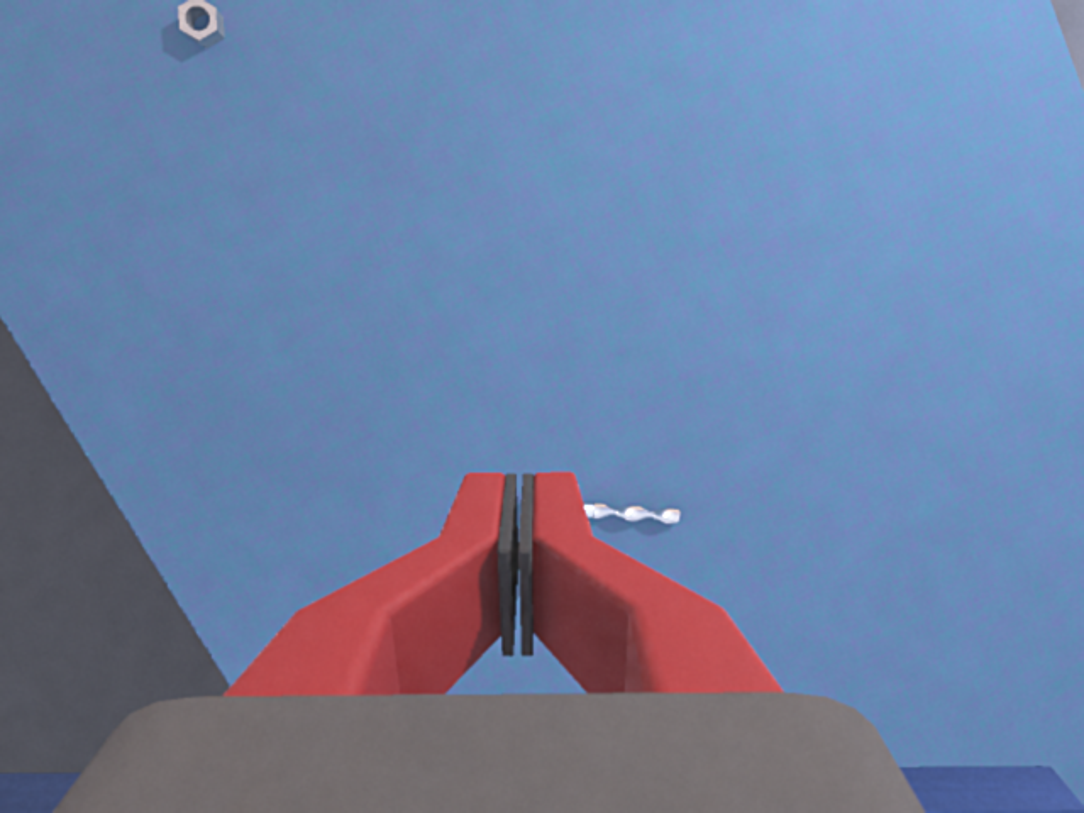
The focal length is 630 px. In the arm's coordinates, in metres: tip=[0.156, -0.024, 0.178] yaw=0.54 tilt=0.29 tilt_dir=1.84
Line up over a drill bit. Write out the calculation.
Drill bit: pixel (630, 512)
Going straight down, the gripper lands at: (504, 413)
Error right in the image: about 0.064 m
Error up in the image: about -0.051 m
Image right, in the arm's axes = (cos(yaw), sin(yaw)) = (cos(0.54), sin(0.54)) = (0.858, 0.514)
Image up, in the arm's axes = (-sin(yaw), cos(yaw)) = (-0.514, 0.858)
Move = error right * image right + error up * image up = 0.064 * (0.858, 0.514) + (-0.051) * (-0.514, 0.858) = (0.081, -0.011) m
New position = tip + move = (0.156, -0.024) + (0.081, -0.011) = (0.237, -0.035) m
Distance to move = sqrt(0.081^2 + (-0.011)^2) = 0.082 m
Lined up before moving (within 0.02 m)? 0.082 >= 0.02, so no
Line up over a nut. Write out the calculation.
Nut: pixel (193, 14)
Going straight down, the gripper lands at: (504, 413)
Error right in the image: about -0.138 m
Error up in the image: about 0.186 m
Image right, in the arm's axes = (cos(yaw), sin(yaw)) = (cos(0.54), sin(0.54)) = (0.858, 0.514)
Image up, in the arm's axes = (-sin(yaw), cos(yaw)) = (-0.514, 0.858)
Move = error right * image right + error up * image up = -0.138 * (0.858, 0.514) + 0.186 * (-0.514, 0.858) = (-0.214, 0.089) m
New position = tip + move = (0.156, -0.024) + (-0.214, 0.089) = (-0.058, 0.065) m
Distance to move = sqrt((-0.214)^2 + 0.089^2) = 0.232 m
Lined up before moving (within 0.02 m)? 0.232 >= 0.02, so no
